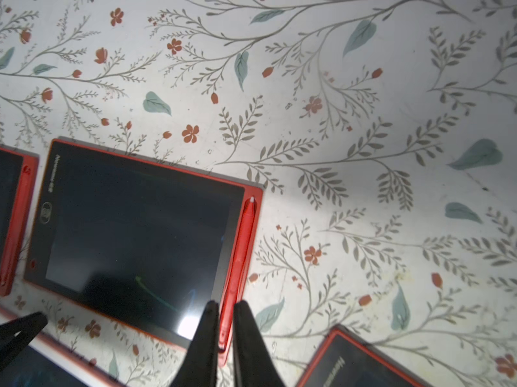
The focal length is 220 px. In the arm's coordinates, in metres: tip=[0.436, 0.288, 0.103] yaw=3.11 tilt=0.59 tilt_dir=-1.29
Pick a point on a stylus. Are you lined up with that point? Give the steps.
Stylus: pixel (241, 248)
Going straight down, the gripper lands at: (252, 265)
Error right in the picture ≈ -0.008 m
Error up in the picture ≈ 0.014 m
Picture right, in the arm's axes = (cos(yaw), sin(yaw)) = (cos(3.11), sin(3.11)) = (-1.000, 0.032)
Picture up, in the arm's axes = (-sin(yaw), cos(yaw)) = (-0.032, -1.000)
Move = error right × picture right + error up × picture up = -0.008 × (-1.000, 0.032) + 0.014 × (-0.032, -1.000) = (0.008, -0.014) m
Goal = tip + move = (0.436, 0.288) + (0.008, -0.014) = (0.444, 0.274) m
Distance to move = √(0.008² + (-0.014)²) = 0.016 m
Lined up (within 0.02 m)? 0.016 < 0.02, so yes
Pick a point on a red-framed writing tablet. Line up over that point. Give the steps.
Red-framed writing tablet: pixel (137, 241)
Going straight down, the gripper lands at: (252, 265)
Error right in the picture ≈ -0.107 m
Error up in the picture ≈ 0.016 m
Picture right, in the arm's axes = (cos(yaw), sin(yaw)) = (cos(3.11), sin(3.11)) = (-1.000, 0.032)
Picture up, in the arm's axes = (-sin(yaw), cos(yaw)) = (-0.032, -1.000)
Move = error right × picture right + error up × picture up = -0.107 × (-1.000, 0.032) + 0.016 × (-0.032, -1.000) = (0.106, -0.019) m
Goal = tip + move = (0.436, 0.288) + (0.106, -0.019) = (0.542, 0.269) m
Distance to move = √(0.106² + (-0.019)²) = 0.108 m
Already lined up (within 0.02 m)? 0.108 ≥ 0.02, so no
